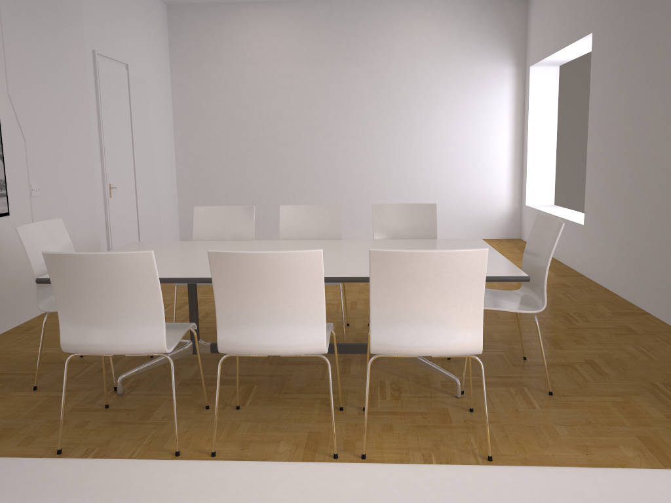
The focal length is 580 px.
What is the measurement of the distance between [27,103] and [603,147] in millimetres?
5147

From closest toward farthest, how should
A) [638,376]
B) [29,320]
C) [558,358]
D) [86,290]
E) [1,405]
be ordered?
[86,290], [1,405], [638,376], [558,358], [29,320]

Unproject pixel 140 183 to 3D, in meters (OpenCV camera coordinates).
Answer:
(-2.51, -0.72, 7.49)

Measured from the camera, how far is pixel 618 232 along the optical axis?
5219 millimetres

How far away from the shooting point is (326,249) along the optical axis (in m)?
3.58

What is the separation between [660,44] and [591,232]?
6.63 feet

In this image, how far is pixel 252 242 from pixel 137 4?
5.03 metres

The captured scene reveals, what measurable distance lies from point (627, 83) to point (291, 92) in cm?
482

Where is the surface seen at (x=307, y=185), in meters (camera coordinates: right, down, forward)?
(-0.42, -0.82, 8.75)

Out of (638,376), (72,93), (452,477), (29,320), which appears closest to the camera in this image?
(452,477)

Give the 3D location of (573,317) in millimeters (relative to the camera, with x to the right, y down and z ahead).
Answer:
(1860, 616, 4549)

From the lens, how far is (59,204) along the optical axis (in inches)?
207

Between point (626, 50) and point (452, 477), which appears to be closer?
point (452, 477)

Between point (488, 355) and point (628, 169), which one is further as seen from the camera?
point (628, 169)

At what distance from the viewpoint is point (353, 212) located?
8767 millimetres

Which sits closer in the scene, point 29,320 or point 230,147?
point 29,320

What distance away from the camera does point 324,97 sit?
28.0 feet

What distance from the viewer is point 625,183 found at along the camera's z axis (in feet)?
16.6

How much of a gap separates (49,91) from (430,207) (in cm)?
347

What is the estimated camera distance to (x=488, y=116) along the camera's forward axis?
844cm

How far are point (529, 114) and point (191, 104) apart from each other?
492 cm

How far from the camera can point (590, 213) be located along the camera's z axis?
5875 millimetres

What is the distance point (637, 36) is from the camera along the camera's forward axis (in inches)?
190
